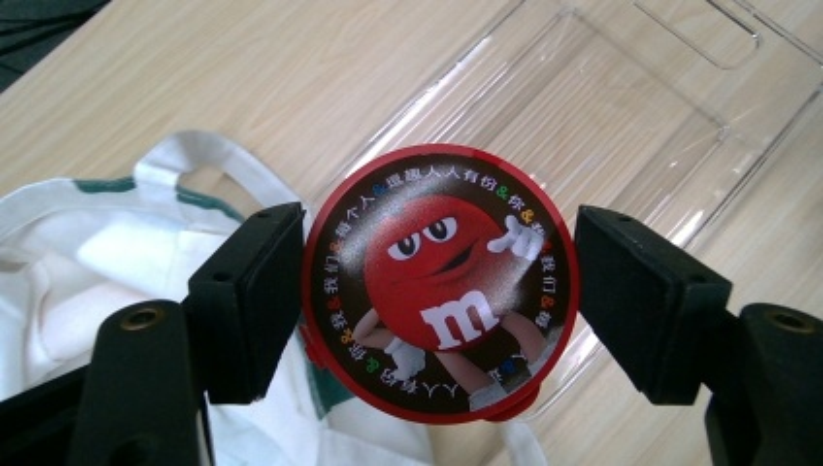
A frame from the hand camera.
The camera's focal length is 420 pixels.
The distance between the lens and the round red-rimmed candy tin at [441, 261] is 0.097 metres.
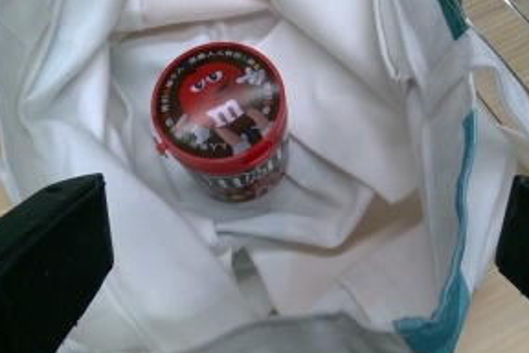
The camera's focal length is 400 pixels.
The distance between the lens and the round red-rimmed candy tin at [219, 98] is 0.185 metres.
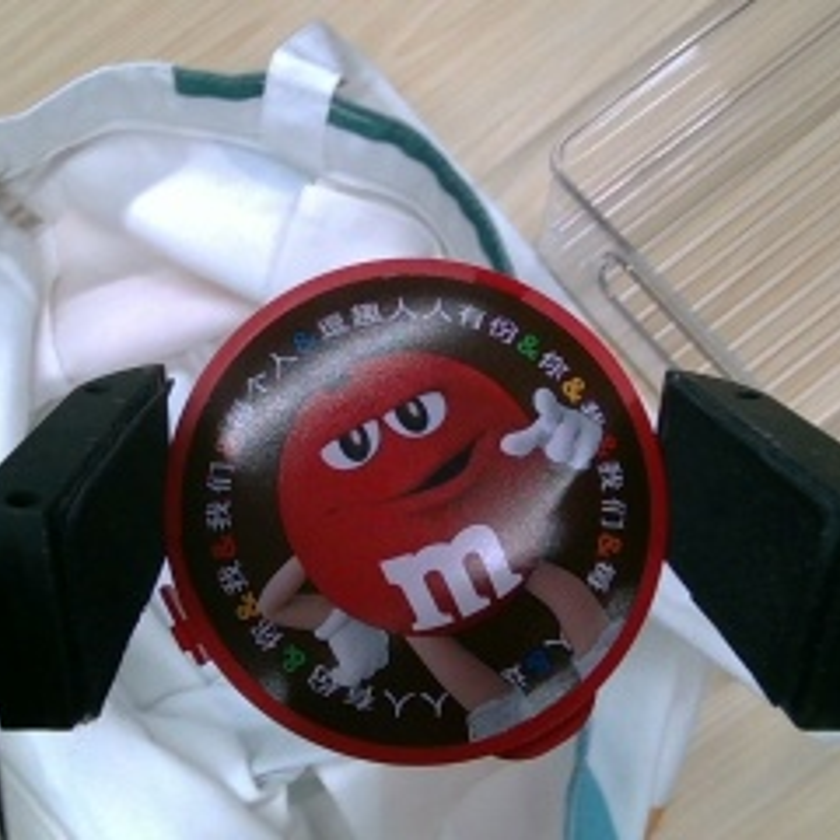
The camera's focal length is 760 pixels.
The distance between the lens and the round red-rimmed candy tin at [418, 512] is 0.097 metres.
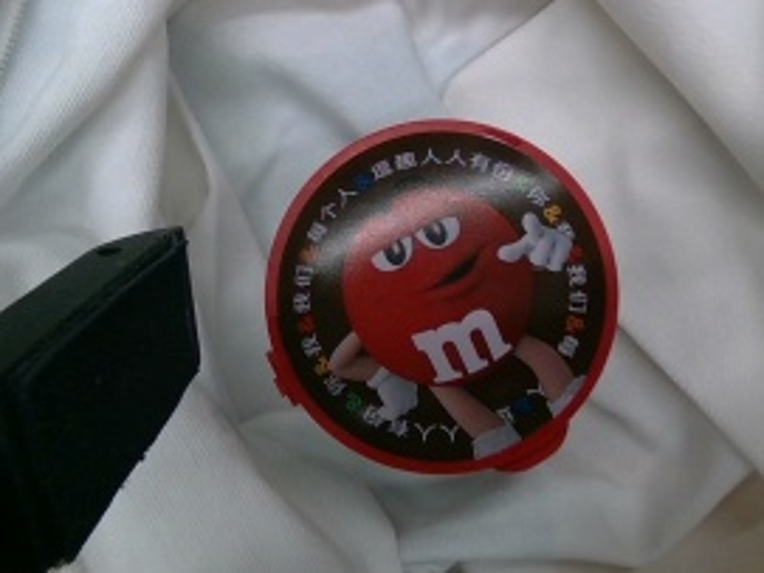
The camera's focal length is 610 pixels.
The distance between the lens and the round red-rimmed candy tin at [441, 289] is 0.108 metres.
